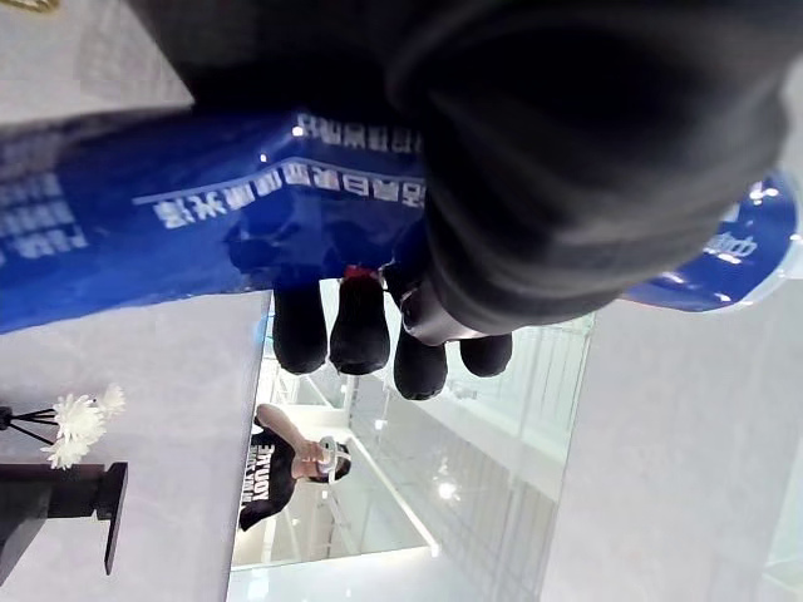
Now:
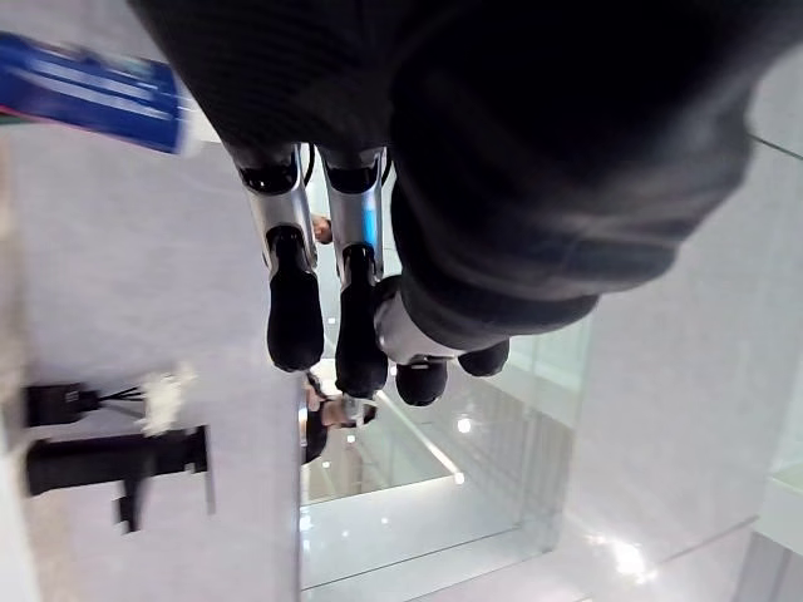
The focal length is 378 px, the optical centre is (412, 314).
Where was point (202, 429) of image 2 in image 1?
[121, 467]
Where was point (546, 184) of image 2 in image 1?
on the gripper
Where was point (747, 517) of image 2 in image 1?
out of view
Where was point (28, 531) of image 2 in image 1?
out of view
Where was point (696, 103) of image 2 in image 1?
on the gripper
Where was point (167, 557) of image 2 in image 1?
out of view
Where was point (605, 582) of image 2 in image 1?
out of view
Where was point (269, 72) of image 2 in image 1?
on the gripper
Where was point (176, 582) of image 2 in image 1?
out of view
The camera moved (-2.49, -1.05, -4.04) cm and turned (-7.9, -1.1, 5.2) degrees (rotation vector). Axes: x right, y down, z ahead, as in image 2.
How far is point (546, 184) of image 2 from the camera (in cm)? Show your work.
Match in image 1: it moves with the camera, so can't triangulate
Estimated depth ~ 4.7 cm
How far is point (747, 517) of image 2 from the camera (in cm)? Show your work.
Match in image 1: out of view, so can't triangulate
Estimated depth ~ 129.8 cm
